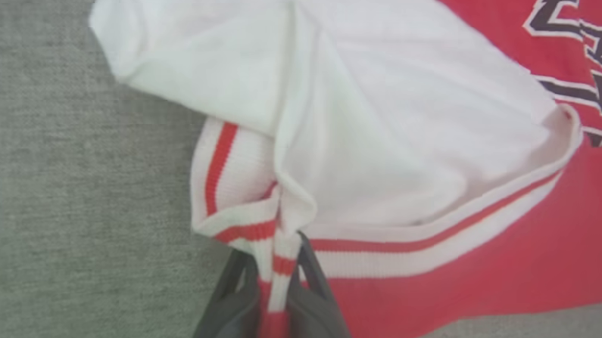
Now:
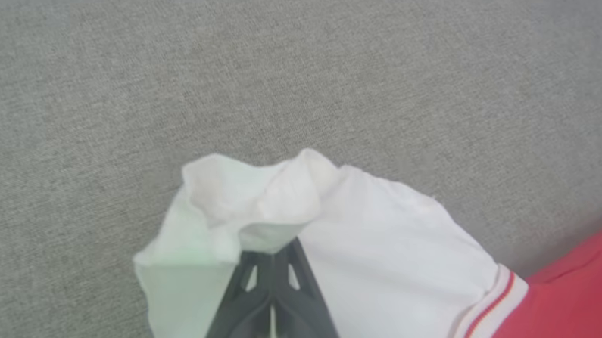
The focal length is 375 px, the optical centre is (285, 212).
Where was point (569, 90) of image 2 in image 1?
out of view
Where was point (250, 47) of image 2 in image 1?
out of view
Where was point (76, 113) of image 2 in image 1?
out of view
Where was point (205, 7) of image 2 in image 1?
out of view
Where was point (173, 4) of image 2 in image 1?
out of view
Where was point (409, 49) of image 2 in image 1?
out of view
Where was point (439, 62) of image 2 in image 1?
out of view
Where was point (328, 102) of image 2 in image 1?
out of view
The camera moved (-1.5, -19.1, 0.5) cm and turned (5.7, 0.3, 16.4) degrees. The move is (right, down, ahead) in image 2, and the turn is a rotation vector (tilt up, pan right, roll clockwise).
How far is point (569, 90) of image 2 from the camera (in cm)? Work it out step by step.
In image 1: out of view, so can't triangulate
Estimated depth ≈ 26.2 cm
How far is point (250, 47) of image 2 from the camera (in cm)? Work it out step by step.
In image 1: out of view, so can't triangulate
Estimated depth ≈ 21.6 cm
